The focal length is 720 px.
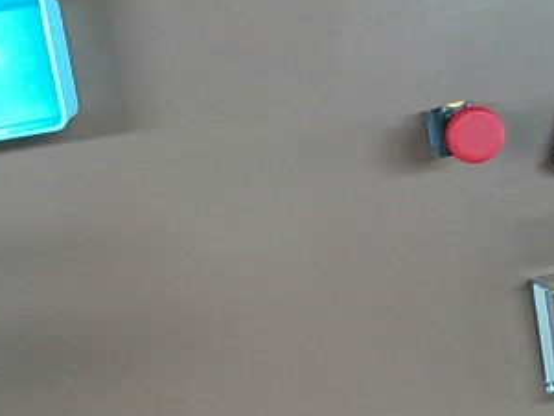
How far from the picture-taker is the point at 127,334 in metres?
0.582

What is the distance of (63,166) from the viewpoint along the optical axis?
0.556 m

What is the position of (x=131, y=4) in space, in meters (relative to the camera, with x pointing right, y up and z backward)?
(-0.112, 0.157, -0.537)

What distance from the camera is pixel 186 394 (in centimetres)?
59.3

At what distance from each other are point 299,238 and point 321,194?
39 millimetres

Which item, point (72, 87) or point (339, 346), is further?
point (339, 346)

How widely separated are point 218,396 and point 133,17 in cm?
31.4

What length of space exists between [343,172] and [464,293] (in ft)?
0.458

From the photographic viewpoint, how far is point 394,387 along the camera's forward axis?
601 millimetres

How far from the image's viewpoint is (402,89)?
0.559 m

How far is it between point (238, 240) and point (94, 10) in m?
0.212

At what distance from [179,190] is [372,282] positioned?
0.563ft

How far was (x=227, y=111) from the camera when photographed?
0.555 metres

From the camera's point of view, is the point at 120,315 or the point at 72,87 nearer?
the point at 72,87

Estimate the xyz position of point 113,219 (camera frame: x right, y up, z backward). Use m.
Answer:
(-0.132, -0.009, -0.565)

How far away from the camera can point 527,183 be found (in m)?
0.577

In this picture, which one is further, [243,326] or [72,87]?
[243,326]

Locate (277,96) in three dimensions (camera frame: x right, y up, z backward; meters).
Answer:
(-0.001, 0.087, -0.555)

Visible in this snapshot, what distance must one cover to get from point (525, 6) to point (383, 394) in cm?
32.7

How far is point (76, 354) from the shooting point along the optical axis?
1.911ft

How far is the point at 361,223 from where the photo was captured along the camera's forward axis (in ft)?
1.889
